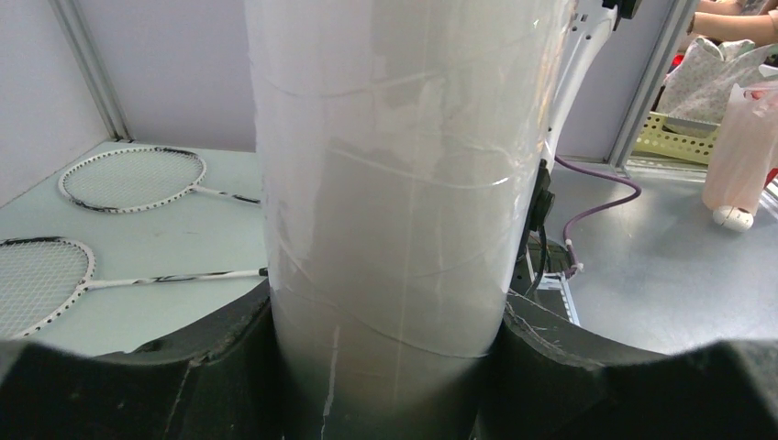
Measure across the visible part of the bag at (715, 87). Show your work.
True span ≈ 15.0 cm
Endpoints: (710, 122), (723, 43)
Span in pixels = sqrt((723 - 710)^2 + (122 - 43)^2) = 80 px
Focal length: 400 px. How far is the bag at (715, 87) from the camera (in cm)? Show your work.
Depth = focal length * true span / span in pixels = 400 * 15.0 / 80 = 75.0 cm
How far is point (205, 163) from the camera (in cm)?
71.5
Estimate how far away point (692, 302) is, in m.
0.493
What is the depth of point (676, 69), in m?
0.795
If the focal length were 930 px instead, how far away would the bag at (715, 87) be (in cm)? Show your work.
Depth = focal length * true span / span in pixels = 930 * 15.0 / 80 = 174.4 cm
